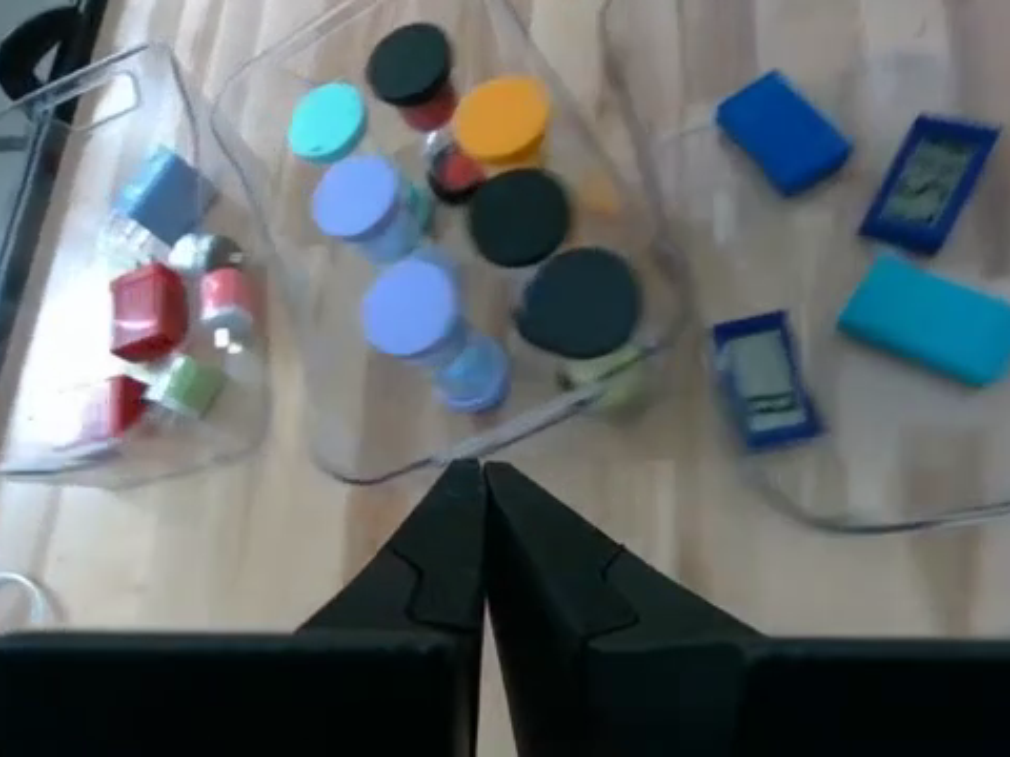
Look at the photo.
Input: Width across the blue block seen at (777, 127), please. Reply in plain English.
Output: Roughly 38 millimetres.
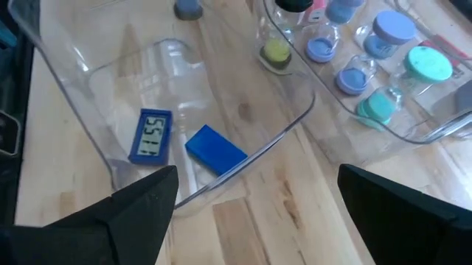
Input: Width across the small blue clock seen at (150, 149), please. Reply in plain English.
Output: Roughly 36 millimetres.
